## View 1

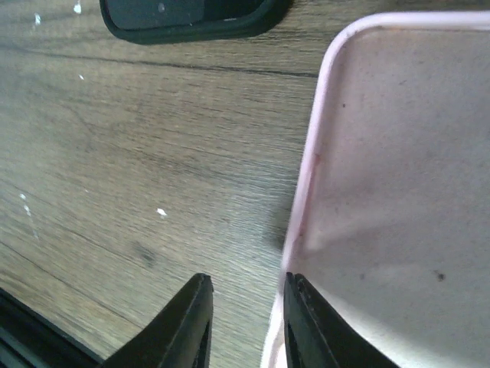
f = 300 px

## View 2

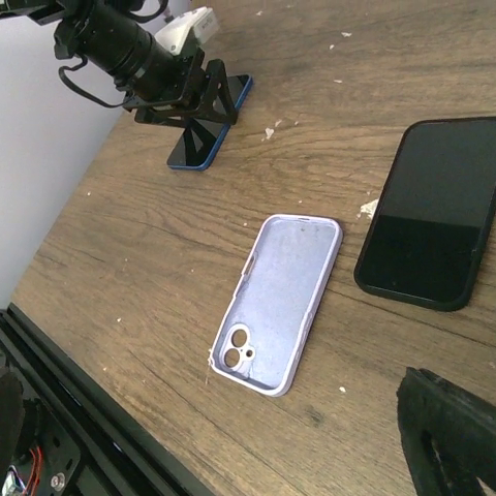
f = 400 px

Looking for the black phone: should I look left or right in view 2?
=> Right
